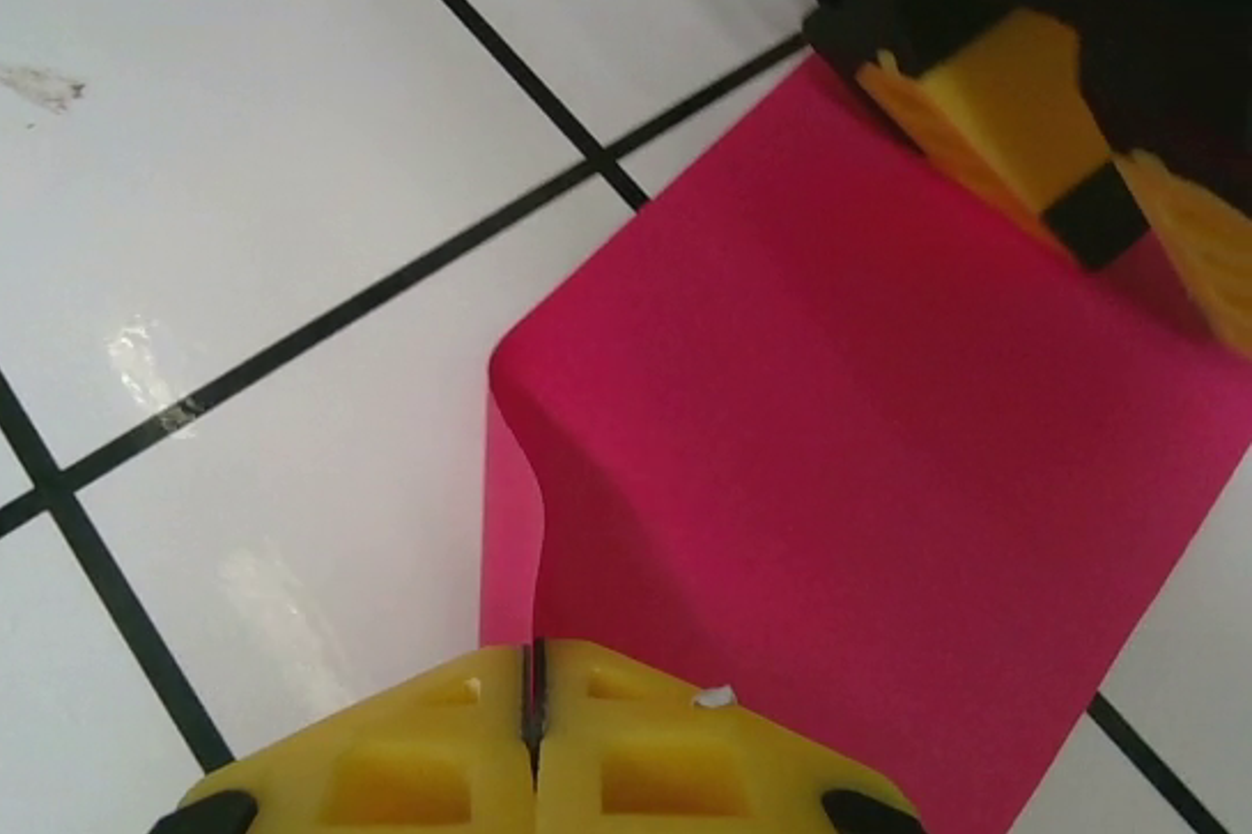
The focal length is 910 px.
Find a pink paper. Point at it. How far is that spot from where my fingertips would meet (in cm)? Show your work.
Where the fingertips would meet: pixel (536, 700), depth ≈ 9.3 cm
Pink paper: pixel (876, 469), depth ≈ 13.5 cm
Forward = object depth - fingertip depth = 13.5 - 9.3 = 4.2 cm
Right of the fingertips ≈ 5.2 cm
Down from the fingertips ≈ -1.9 cm
Total distance = √(forward² + right² + down²) = √(4.2² + 5.2² + (-1.9)²) = 6.9 cm
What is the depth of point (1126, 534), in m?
0.135
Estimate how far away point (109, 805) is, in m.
0.111
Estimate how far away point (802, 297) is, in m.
0.146
